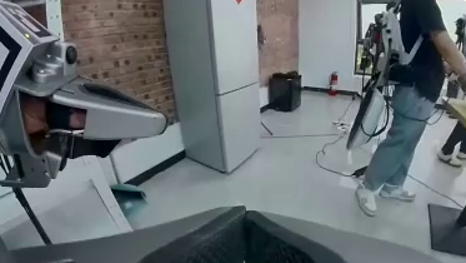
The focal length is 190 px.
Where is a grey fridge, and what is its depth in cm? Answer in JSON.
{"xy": [218, 61], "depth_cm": 114.1}
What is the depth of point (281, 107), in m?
2.82
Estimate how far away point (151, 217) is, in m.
1.06
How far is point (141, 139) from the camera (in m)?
1.40
